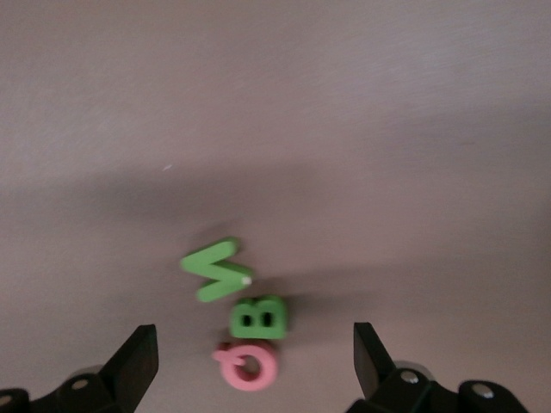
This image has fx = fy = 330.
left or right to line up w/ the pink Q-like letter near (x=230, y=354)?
Hmm, left.
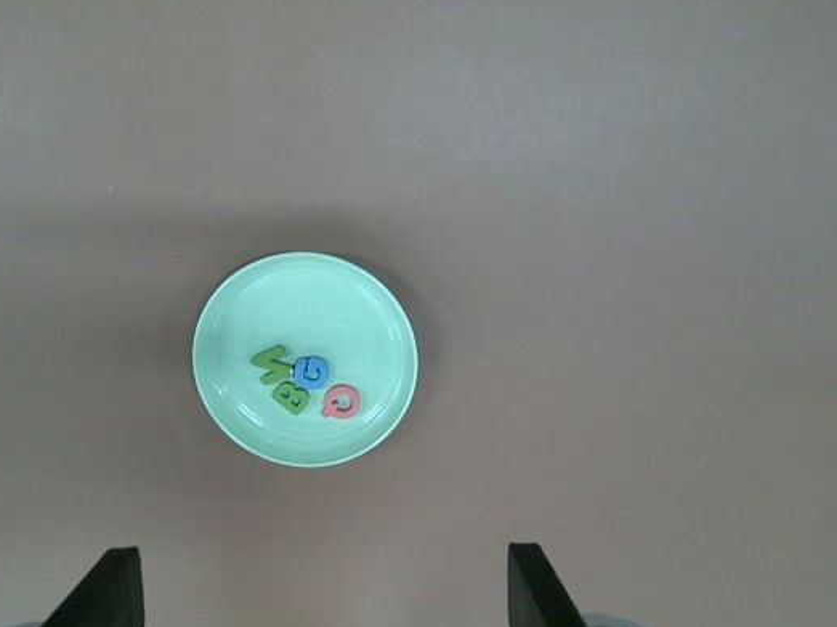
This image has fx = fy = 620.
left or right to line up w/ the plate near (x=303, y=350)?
Hmm, left.
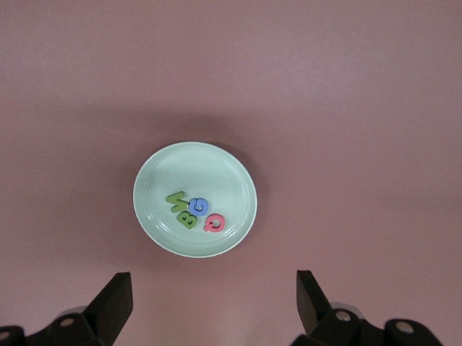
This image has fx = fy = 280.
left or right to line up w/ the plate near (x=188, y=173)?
Hmm, left.
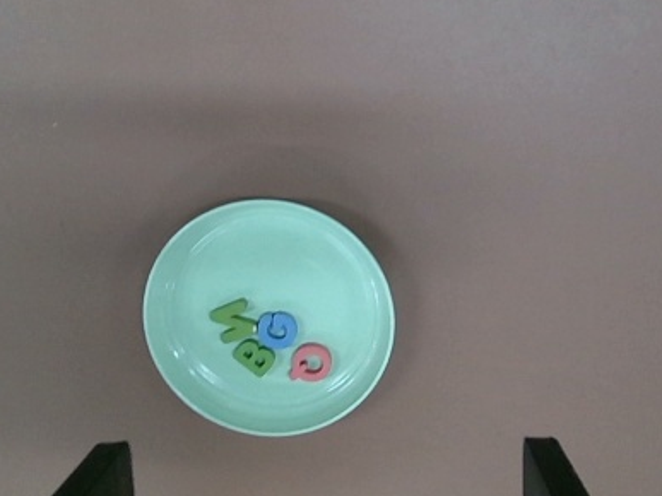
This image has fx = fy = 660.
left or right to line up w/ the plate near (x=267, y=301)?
Hmm, left.
